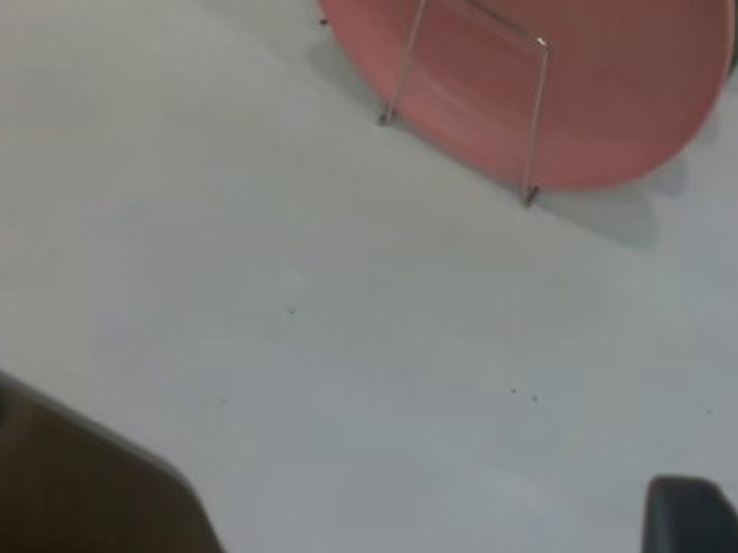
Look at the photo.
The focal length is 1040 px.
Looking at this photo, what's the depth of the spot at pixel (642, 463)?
44.0 centimetres
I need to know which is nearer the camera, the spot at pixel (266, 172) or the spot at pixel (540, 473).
The spot at pixel (540, 473)
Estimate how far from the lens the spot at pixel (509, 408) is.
44.9 centimetres
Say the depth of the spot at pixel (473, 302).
47.4 centimetres
